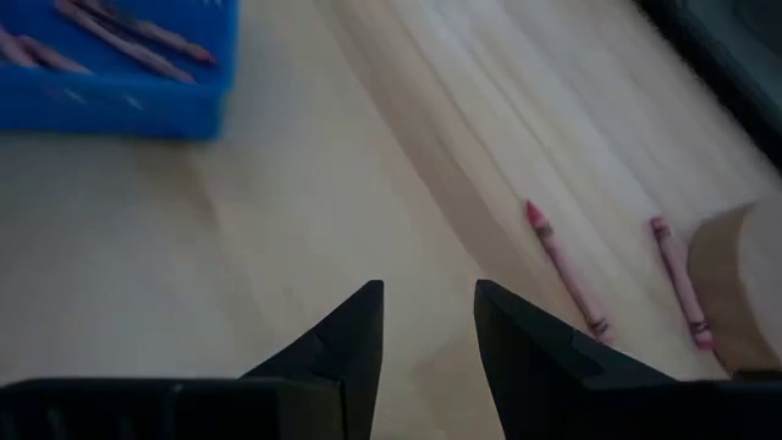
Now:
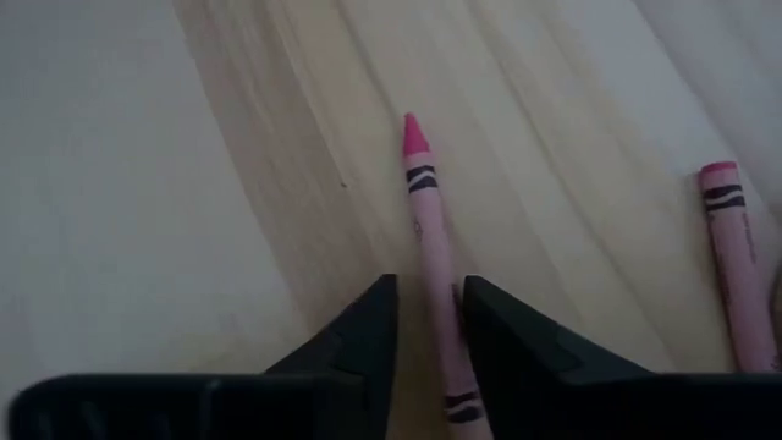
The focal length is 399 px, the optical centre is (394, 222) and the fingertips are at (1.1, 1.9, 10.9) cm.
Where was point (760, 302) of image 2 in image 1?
[688, 279]
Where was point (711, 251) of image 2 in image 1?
[663, 258]
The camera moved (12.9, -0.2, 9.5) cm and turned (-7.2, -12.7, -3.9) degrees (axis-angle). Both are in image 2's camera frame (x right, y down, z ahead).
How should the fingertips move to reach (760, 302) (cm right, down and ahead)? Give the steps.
Same point in image 1: (688, 279)
Lens distortion: small
With the camera's turn undone = (688, 279) rotated by (7.2, 12.7, 3.9) degrees = (843, 263)
Disparity in x = 843 - 760 = 83 px
Pixels from centre = 843 - 394 = 449 px
Depth = (focal length * move right - pixels from centre * move ahead) / disparity = (399 * 12.9 - 449 * 9.5) / 83 = (5147.1 - 4265.5) / 83 = 881.6 / 83 = 10.6 cm
Right of the camera = (x - centre x) * depth / focal length = (760 - 394) * 10.6 / 399 = 9.7 cm
Down from the camera = (y - centre y) * depth / focal length = (302 - 222) * 10.6 / 399 = 2.1 cm
Offset = (right, down, depth) - fingertips = (9.7, 2.1, 10.6) - (1.1, 1.9, 10.9) = (8.6, 0.2, -0.3) cm
Between the fingers? no
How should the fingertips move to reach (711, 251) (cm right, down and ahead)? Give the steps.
Same point in image 1: (663, 258)
Lens distortion: small
With the camera's turn undone = (663, 258) rotated by (7.2, 12.7, 3.9) degrees = (812, 235)
Disparity in x = 812 - 711 = 101 px
Pixels from centre = 812 - 394 = 418 px
Depth = (focal length * move right - pixels from centre * move ahead) / disparity = (399 * 12.9 - 418 * 9.5) / 101 = (5147.1 - 3971) / 101 = 1176.1 / 101 = 11.6 cm
Right of the camera = (x - centre x) * depth / focal length = (711 - 394) * 11.6 / 399 = 9.2 cm
Down from the camera = (y - centre y) * depth / focal length = (251 - 222) * 11.6 / 399 = 0.8 cm
Offset = (right, down, depth) - fingertips = (9.2, 0.8, 11.6) - (1.1, 1.9, 10.9) = (8.1, -1.1, 0.7) cm
Between the fingers? no
